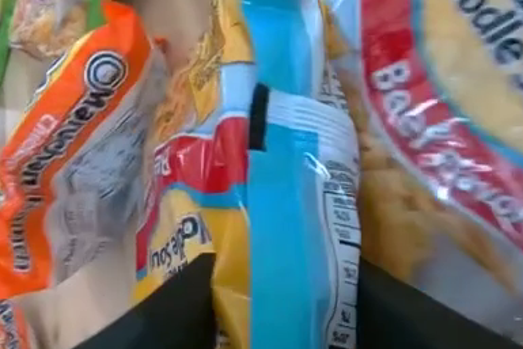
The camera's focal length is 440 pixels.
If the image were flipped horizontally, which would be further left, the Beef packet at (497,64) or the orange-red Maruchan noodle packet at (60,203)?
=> The Beef packet.
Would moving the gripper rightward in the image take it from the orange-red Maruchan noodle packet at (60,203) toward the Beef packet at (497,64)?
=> Yes.
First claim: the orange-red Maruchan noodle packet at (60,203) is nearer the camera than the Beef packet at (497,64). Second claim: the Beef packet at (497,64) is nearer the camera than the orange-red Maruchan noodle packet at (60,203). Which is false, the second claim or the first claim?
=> The first claim.
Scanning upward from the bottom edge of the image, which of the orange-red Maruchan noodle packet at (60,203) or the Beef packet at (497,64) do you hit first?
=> The orange-red Maruchan noodle packet.
